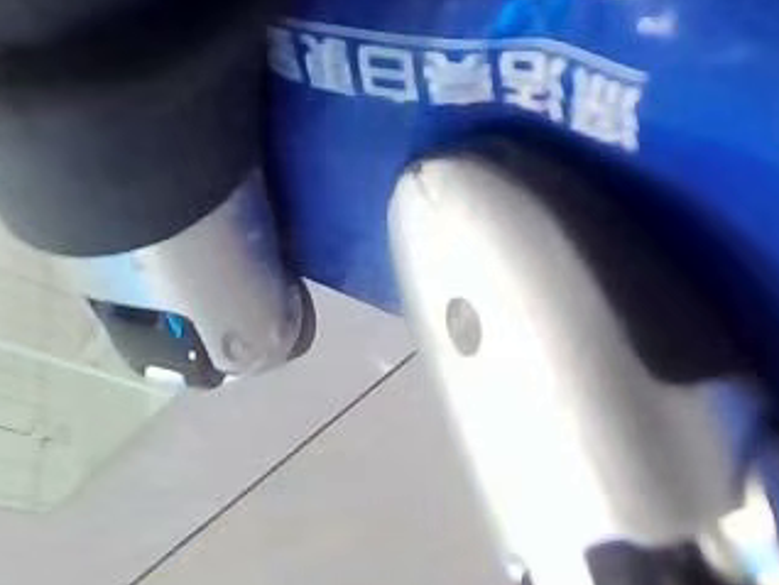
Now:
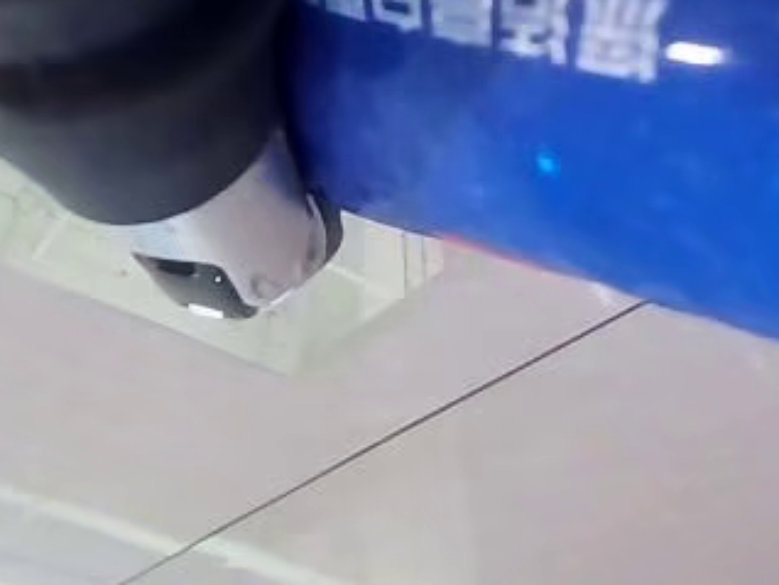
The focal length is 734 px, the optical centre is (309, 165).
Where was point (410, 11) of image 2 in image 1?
moved
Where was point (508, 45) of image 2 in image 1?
moved
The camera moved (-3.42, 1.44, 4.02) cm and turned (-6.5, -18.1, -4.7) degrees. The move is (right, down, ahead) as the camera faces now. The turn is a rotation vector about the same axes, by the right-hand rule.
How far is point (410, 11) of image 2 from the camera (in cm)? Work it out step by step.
Same point in image 1: it moved, so can't triangulate
Depth by eye ≈ 8.5 cm
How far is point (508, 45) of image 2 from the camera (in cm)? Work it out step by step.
Same point in image 1: it moved, so can't triangulate
Depth by eye ≈ 8.8 cm
